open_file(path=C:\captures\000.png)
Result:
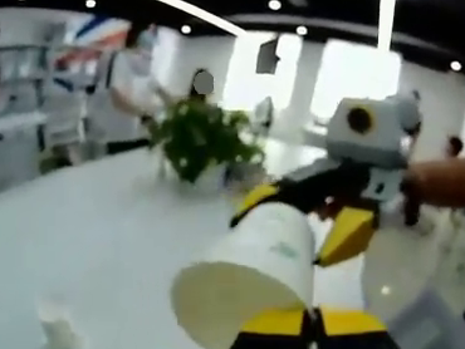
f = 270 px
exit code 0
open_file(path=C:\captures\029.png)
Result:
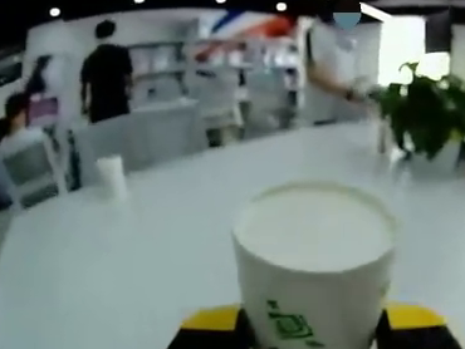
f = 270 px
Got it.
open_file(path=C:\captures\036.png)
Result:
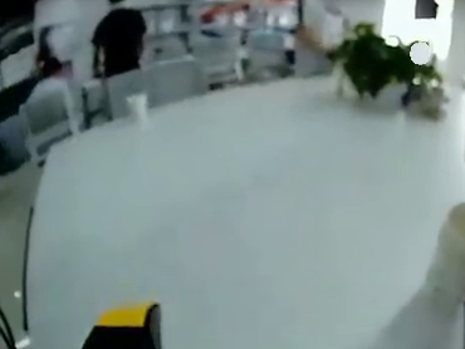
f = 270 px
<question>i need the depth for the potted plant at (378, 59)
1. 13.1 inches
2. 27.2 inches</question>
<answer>2.</answer>
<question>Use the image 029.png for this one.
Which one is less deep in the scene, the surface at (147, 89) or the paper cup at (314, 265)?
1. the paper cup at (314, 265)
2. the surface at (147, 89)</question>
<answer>1.</answer>
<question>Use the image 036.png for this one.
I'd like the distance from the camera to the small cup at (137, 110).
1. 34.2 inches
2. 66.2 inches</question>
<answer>1.</answer>
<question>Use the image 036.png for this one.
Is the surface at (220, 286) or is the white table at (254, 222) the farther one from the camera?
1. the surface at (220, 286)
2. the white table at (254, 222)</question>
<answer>2.</answer>
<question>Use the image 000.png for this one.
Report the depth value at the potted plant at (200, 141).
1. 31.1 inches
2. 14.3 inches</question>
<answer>1.</answer>
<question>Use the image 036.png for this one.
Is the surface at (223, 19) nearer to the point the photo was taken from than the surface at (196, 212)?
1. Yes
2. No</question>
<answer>2.</answer>
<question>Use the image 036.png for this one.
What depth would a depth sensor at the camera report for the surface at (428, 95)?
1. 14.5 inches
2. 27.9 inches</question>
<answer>2.</answer>
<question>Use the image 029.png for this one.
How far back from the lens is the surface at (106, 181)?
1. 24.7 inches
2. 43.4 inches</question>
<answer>1.</answer>
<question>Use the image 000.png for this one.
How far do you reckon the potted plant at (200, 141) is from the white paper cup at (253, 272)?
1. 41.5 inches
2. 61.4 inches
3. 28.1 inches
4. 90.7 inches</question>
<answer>3.</answer>
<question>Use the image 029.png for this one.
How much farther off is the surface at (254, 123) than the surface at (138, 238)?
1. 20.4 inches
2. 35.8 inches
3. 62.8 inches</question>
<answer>3.</answer>
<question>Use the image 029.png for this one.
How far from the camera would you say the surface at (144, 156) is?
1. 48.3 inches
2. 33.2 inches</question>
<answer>2.</answer>
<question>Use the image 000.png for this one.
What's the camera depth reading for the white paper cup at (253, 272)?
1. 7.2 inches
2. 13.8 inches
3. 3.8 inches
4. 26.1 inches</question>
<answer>3.</answer>
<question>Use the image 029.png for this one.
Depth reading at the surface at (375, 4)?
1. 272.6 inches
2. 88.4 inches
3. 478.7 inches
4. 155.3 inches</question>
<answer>4.</answer>
